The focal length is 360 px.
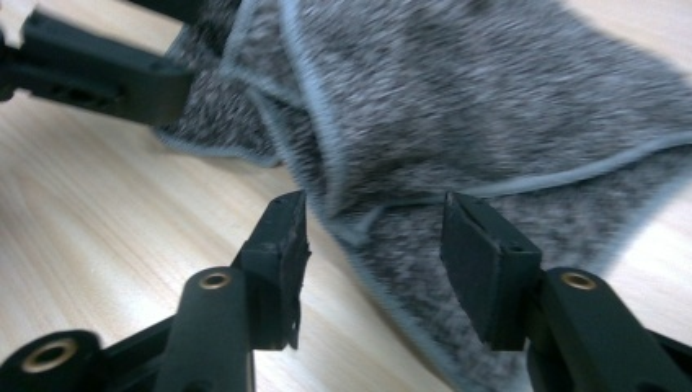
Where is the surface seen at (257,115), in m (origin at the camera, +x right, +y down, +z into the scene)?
(-0.042, -0.039, 0.170)

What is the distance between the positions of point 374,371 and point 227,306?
8.3 centimetres

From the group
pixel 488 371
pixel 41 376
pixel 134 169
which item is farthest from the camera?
pixel 134 169

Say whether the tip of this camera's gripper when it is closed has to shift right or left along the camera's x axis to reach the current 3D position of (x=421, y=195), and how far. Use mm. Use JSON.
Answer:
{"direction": "right", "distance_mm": 20}

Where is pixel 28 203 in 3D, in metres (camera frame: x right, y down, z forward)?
(-0.155, 0.004, 0.172)

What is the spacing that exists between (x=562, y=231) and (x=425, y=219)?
0.179 ft

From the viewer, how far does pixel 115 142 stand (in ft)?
0.597

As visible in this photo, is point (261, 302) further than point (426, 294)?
No

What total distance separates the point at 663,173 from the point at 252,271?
0.164 metres

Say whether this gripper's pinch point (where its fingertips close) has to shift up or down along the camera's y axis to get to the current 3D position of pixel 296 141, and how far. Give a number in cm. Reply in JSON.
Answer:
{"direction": "up", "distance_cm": 2.9}

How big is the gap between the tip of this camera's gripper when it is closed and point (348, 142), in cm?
2.7

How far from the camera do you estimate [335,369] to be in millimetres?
126

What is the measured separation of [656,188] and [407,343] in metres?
0.116

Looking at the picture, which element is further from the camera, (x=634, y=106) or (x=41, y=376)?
(x=634, y=106)

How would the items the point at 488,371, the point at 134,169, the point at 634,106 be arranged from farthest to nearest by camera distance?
the point at 134,169 → the point at 634,106 → the point at 488,371

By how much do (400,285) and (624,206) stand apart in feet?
0.307

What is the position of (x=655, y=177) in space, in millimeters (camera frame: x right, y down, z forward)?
(124, -7, 141)

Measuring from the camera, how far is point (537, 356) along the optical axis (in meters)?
0.066

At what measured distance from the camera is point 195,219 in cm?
15.8

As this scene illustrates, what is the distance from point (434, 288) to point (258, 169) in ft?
0.308

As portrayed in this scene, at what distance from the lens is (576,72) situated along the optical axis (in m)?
0.155

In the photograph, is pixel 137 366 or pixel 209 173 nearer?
pixel 137 366

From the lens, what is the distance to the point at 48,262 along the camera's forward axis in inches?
6.19

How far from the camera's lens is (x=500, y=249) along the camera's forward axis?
7.0 cm

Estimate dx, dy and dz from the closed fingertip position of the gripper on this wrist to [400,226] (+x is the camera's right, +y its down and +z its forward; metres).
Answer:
(0.013, 0.005, 0.025)

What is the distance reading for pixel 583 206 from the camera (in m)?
0.140

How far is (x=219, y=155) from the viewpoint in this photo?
17.1 cm
